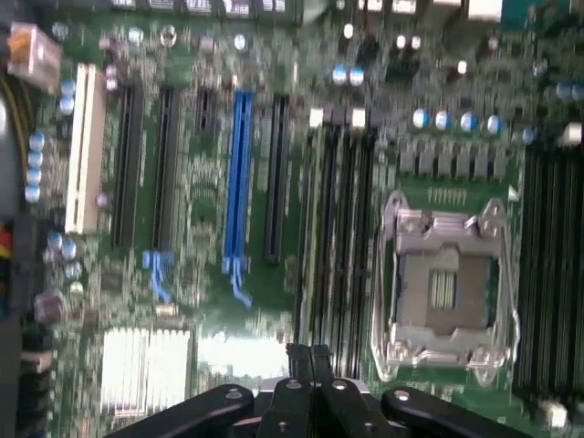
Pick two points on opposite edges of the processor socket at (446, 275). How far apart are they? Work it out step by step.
Physical span ≈ 8.4 cm
Edge pixels: (443, 365), (449, 212)
Span in pixels = √((449 - 443)² + (365 - 212)²) = 153 px
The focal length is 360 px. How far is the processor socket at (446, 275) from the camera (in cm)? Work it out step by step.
Depth = focal length × physical span / span in pixels = 360 × 8.4 / 153 = 19.8 cm
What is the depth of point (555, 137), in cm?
18.8
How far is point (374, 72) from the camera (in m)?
0.200
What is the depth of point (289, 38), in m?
0.200
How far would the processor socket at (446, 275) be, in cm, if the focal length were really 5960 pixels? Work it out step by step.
Depth = focal length × physical span / span in pixels = 5960 × 8.4 / 153 = 327.2 cm
